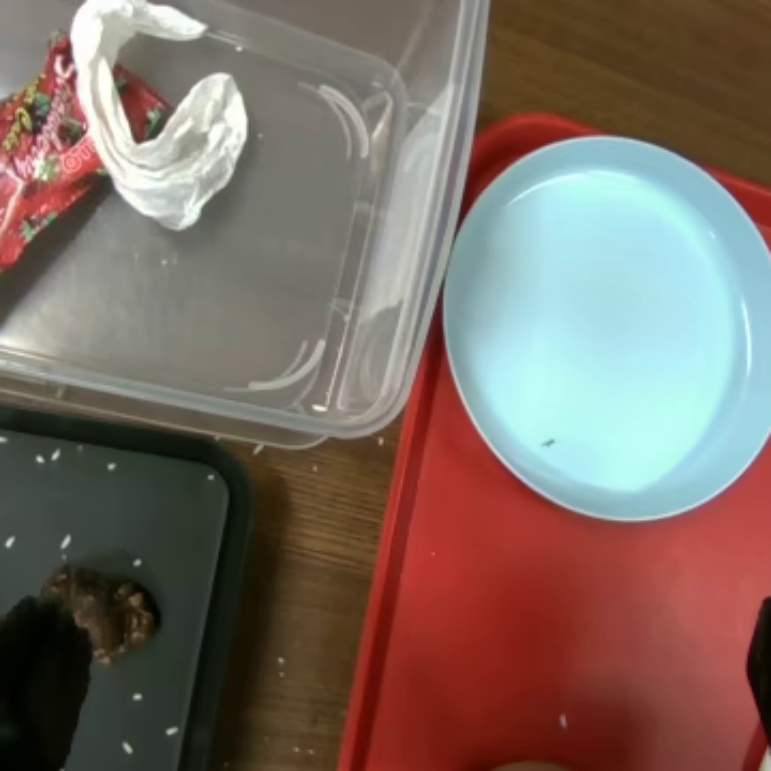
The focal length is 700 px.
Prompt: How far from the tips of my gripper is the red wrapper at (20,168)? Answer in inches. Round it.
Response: 10 inches.

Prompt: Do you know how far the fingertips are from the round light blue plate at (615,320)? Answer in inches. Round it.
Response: 11 inches.

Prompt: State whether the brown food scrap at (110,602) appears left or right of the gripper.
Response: Left.

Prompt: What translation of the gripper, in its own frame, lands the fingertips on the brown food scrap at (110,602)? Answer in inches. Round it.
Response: Left by 5 inches, down by 5 inches and forward by 5 inches.

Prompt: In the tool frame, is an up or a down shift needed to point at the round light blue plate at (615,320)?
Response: Down.

